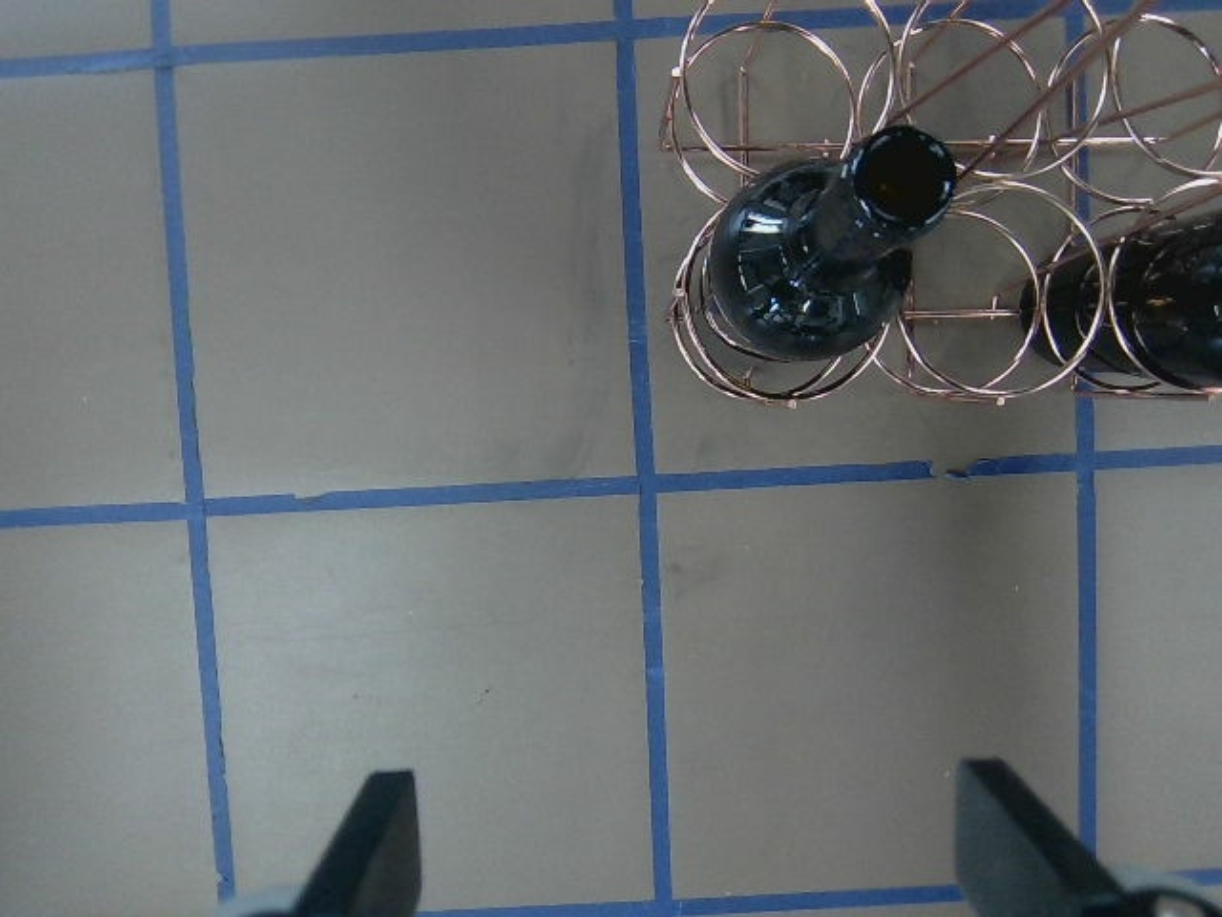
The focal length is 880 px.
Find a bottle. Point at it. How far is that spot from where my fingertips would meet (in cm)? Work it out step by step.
Where the fingertips would meet: at (682, 784), depth ~ 16.0 cm
Bottle: at (808, 256), depth ~ 27.6 cm
Forward = object depth - fingertip depth = 27.6 - 16.0 = 11.6 cm
Right of the fingertips ~ 4.7 cm
Down from the fingertips ~ -12.1 cm
Distance = sqrt(forward**2 + right**2 + down**2) = sqrt(11.6**2 + 4.7**2 + (-12.1)**2) = 17.4 cm
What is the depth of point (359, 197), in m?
0.465
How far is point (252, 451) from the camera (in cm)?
47.5
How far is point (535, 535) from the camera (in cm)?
47.8
